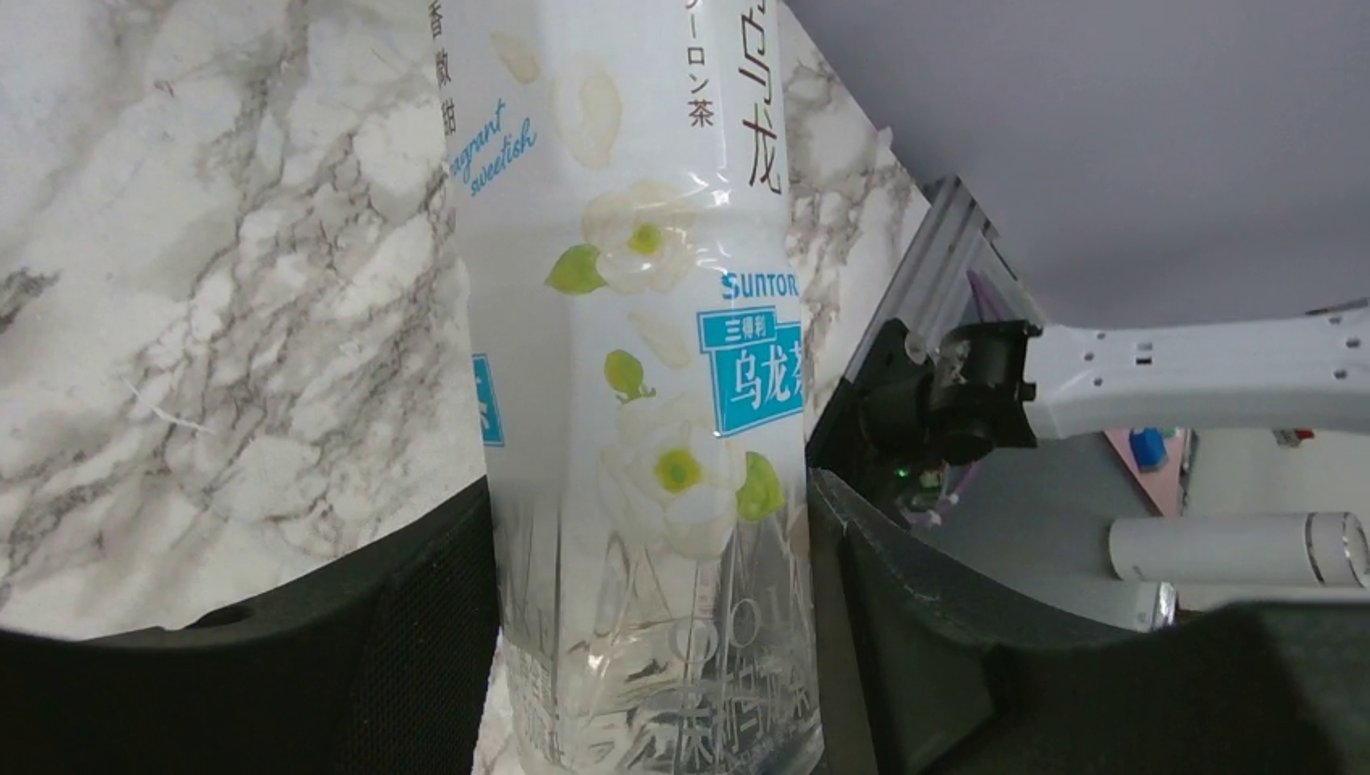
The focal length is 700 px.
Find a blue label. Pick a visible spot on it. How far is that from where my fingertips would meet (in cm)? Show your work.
Where the fingertips would meet: pixel (657, 483), depth ~ 14.9 cm
Blue label: pixel (753, 346), depth ~ 11.2 cm
Forward = object depth - fingertip depth = 11.2 - 14.9 = -3.7 cm
Right of the fingertips ~ 1.7 cm
Down from the fingertips ~ -2.6 cm
Straight-line distance = sqrt(forward**2 + right**2 + down**2) = sqrt((-3.7)**2 + 1.7**2 + (-2.6)**2) = 4.8 cm
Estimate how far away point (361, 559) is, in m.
0.095
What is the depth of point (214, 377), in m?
0.320
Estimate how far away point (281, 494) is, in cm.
32.8
